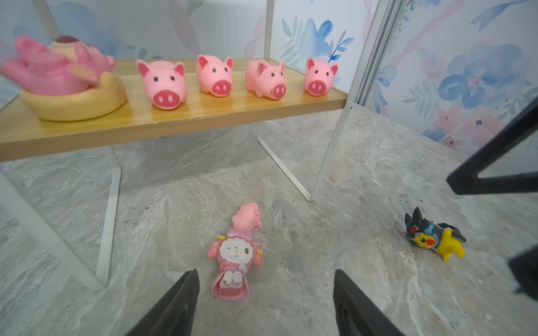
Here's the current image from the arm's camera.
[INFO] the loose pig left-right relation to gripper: Left
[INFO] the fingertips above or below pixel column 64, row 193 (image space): Below
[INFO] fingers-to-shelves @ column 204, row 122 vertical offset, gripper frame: 5.2 cm up
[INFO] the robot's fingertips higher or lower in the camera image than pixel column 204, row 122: Lower
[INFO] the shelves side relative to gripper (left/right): Left
